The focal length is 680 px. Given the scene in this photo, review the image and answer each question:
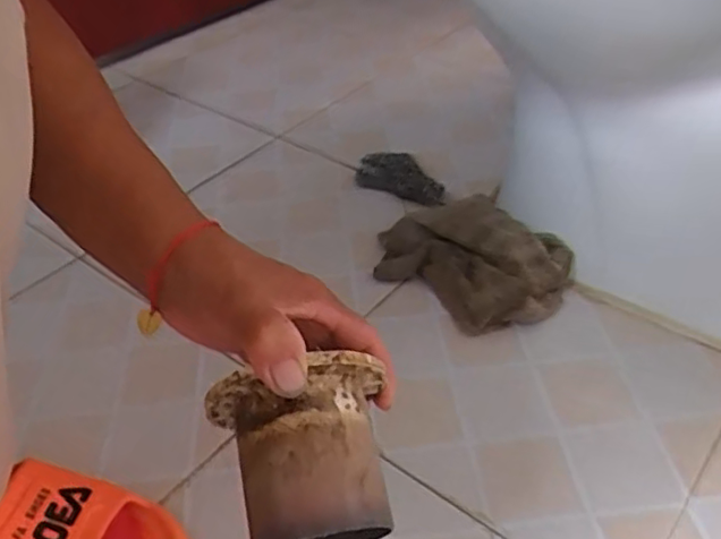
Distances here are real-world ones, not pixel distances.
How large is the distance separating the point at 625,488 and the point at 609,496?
0.047ft

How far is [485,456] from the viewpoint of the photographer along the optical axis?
522 mm

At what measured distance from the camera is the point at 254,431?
12.38 inches

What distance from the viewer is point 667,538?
469mm

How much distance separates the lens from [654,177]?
2.162 feet

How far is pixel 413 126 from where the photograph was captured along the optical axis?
3.471 ft

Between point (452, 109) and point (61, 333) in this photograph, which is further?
point (452, 109)

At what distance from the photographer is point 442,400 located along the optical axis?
0.576 m

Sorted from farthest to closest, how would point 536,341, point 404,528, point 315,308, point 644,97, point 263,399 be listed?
point 536,341, point 644,97, point 404,528, point 315,308, point 263,399

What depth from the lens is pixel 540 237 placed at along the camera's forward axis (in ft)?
2.182

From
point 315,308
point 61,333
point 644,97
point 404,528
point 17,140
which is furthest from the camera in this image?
point 61,333

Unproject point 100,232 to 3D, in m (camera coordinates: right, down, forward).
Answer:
(-0.138, -0.020, 0.364)

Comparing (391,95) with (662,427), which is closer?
(662,427)

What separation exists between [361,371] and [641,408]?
317mm

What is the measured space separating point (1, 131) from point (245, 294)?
4.72 inches

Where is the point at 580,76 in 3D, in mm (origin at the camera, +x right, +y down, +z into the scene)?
(175, -153, 544)

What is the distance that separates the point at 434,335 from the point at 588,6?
323mm

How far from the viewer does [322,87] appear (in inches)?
41.41

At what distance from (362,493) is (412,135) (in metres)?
0.832

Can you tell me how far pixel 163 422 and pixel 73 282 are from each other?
22.2 centimetres

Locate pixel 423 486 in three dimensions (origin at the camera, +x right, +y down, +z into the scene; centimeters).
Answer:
(4.7, 16.1, 50.6)

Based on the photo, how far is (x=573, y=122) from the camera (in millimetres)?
643

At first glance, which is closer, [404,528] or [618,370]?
[404,528]
